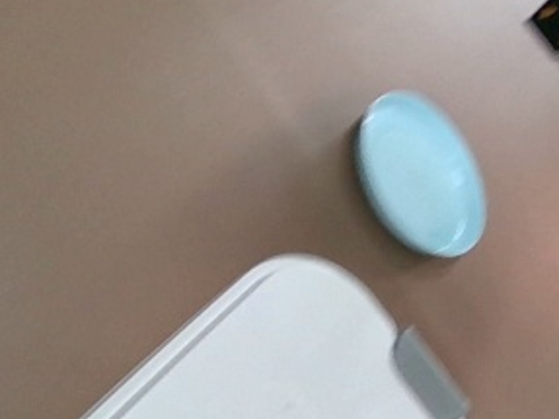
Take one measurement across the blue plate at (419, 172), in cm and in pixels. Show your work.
Real size ~ 17.3 cm
Opposite edges: (380, 97), (459, 254)
Apparent size = sqrt((459 - 380)**2 + (254 - 97)**2) = 176 px
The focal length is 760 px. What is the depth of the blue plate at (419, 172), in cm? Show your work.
Depth = focal length * real size / apparent size = 760 * 17.3 / 176 = 74.7 cm
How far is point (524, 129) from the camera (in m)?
1.01
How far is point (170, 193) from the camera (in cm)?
54.4
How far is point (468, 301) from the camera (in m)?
0.76
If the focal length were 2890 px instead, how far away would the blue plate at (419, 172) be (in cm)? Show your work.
Depth = focal length * real size / apparent size = 2890 * 17.3 / 176 = 284.1 cm
